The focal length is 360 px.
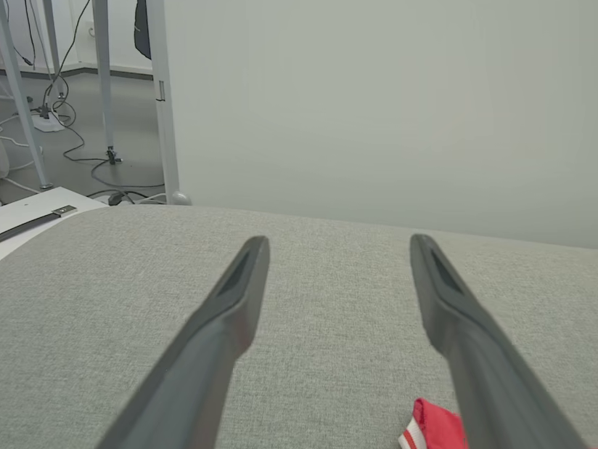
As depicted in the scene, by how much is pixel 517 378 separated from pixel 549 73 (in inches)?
23.01

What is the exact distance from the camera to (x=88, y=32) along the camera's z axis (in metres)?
2.33

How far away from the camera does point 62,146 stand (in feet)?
4.55

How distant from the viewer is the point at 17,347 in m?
0.24

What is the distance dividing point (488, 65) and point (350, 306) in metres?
0.43

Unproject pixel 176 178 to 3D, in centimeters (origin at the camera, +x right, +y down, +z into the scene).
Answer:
(-22.3, -8.5, 66.7)

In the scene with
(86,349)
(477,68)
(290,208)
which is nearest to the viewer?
(86,349)

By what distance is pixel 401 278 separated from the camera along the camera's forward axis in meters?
0.32

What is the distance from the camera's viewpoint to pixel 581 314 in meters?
0.29

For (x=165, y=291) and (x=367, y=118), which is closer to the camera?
(x=165, y=291)

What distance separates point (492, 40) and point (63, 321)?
1.930ft

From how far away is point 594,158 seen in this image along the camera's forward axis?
52.7 centimetres

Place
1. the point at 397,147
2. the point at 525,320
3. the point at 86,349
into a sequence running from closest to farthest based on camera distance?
the point at 86,349 < the point at 525,320 < the point at 397,147

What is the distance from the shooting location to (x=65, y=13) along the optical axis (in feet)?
7.16

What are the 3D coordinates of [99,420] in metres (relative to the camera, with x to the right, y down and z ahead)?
(-0.109, 0.107, 0.198)

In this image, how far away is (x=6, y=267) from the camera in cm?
32.1

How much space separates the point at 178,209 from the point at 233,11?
0.31 metres

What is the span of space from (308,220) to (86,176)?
41.30 inches

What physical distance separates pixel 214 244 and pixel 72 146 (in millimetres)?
1332

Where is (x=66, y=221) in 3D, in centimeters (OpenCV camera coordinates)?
(-25.6, -0.4, 40.4)

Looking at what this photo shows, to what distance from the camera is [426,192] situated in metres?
0.60

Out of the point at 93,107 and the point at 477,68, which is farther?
the point at 93,107

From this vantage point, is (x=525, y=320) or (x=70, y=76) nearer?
(x=525, y=320)
